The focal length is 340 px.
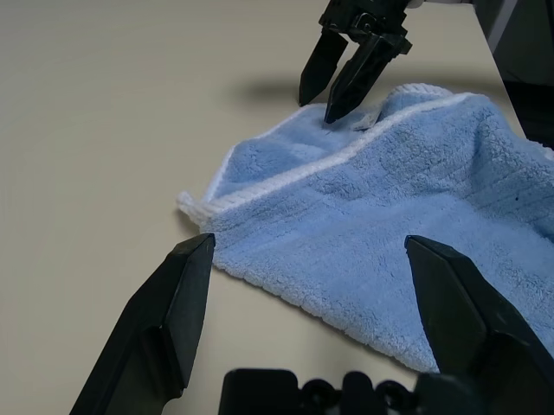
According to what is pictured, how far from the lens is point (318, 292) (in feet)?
0.60

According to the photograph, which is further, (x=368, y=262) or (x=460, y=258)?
(x=368, y=262)

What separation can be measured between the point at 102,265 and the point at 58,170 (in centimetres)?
10.6

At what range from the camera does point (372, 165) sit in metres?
0.21

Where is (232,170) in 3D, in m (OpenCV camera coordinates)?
(-0.030, -0.027, 0.231)

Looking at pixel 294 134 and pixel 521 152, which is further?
pixel 294 134

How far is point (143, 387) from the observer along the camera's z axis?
7.2 cm

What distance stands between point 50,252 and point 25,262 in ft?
0.05

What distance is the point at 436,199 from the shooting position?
0.21 meters

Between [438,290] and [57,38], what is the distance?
51.9 cm

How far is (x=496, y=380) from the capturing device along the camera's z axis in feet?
0.24

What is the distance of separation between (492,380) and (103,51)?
0.47 meters

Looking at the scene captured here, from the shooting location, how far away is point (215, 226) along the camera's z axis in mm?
191

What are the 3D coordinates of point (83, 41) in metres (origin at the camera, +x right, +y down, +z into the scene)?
(-0.241, -0.212, 0.423)

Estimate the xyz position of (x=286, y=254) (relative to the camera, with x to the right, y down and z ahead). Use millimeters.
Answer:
(5, 25, 195)

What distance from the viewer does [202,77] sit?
36.0cm

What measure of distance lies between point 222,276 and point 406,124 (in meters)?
0.14

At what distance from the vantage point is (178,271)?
89mm

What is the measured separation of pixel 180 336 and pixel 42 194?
220 millimetres

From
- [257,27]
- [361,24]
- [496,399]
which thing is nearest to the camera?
[496,399]

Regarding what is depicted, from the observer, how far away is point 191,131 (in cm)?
29.4

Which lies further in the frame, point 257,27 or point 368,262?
point 257,27

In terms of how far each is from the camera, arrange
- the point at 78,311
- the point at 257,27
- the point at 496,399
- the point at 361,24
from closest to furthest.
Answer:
the point at 496,399, the point at 78,311, the point at 361,24, the point at 257,27
